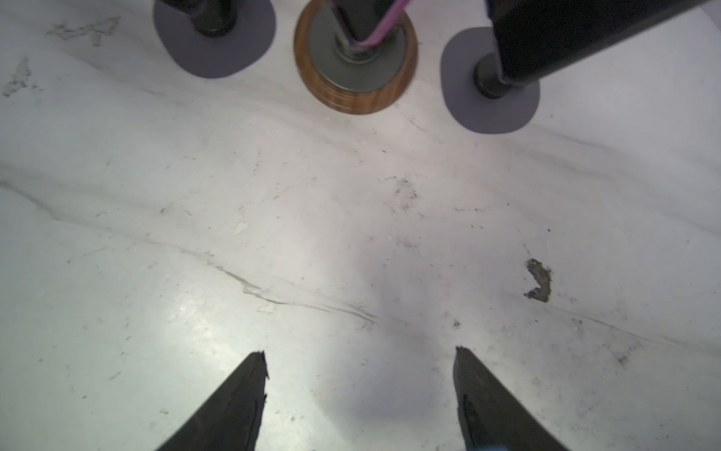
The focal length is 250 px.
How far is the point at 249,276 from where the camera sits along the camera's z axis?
0.177 metres

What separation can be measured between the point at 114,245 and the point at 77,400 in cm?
9.4

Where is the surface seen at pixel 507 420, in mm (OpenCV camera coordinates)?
(36, 44, 64)

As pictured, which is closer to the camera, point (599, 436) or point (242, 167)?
point (242, 167)

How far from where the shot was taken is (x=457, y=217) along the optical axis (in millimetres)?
195

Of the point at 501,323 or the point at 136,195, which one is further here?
the point at 501,323

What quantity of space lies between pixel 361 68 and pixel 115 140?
179mm

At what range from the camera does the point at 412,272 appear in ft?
0.623

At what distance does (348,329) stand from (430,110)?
0.543 ft

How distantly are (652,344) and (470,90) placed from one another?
0.778ft

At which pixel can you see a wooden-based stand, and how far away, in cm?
[355,77], 18.2 cm

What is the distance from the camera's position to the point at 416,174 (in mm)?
194

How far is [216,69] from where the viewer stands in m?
0.181

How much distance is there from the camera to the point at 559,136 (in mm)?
207

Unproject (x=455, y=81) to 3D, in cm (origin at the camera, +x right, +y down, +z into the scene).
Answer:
(7.5, -10.6, 19.8)

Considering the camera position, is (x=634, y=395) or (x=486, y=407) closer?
(x=486, y=407)

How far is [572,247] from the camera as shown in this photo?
0.671ft

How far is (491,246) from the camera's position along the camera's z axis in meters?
0.197
